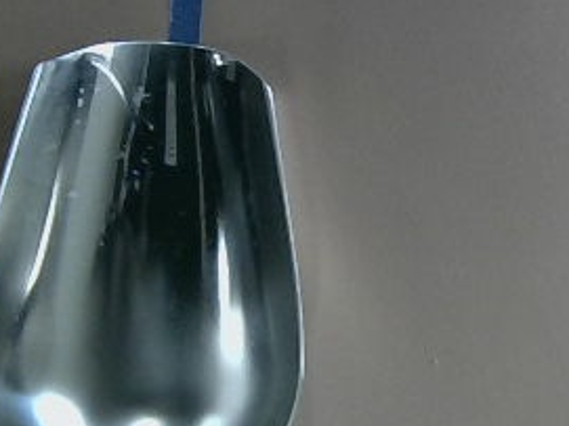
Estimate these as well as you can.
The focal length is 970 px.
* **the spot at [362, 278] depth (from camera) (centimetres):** 32
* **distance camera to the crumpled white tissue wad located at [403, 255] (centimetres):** not visible
